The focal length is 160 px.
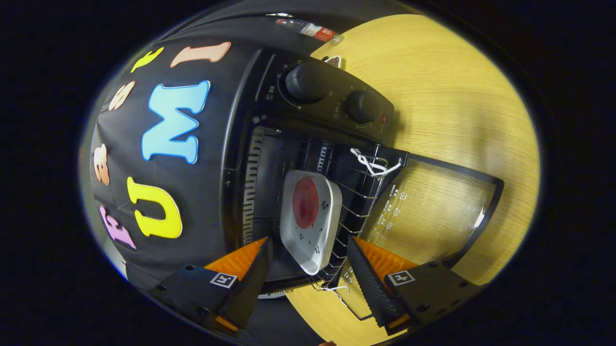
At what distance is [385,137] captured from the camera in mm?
164

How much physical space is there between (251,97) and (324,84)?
5.7cm

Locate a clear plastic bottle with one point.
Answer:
[312, 30]

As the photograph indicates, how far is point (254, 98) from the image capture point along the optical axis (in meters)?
0.09

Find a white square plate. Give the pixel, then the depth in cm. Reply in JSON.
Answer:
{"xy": [312, 240], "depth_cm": 19.0}

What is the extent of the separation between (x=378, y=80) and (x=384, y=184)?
0.20m

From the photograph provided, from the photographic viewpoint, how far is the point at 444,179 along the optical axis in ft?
0.38

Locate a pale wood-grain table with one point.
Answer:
[457, 96]

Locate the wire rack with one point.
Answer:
[353,211]

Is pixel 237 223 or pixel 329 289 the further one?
pixel 329 289

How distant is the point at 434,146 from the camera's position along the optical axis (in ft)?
0.42

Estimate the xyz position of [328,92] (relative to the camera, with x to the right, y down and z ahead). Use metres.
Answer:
(0.013, -0.079, 0.111)

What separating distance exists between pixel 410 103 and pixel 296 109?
15.4cm

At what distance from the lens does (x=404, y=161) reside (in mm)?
133

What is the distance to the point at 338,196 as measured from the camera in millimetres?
157

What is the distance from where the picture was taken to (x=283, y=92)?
0.10 metres

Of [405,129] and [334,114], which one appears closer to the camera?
[334,114]

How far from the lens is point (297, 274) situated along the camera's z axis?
0.681 feet

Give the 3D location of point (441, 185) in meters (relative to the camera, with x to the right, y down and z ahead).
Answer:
(0.132, 0.012, 0.116)

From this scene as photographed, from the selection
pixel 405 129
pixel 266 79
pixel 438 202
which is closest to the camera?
pixel 266 79

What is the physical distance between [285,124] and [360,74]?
0.778ft
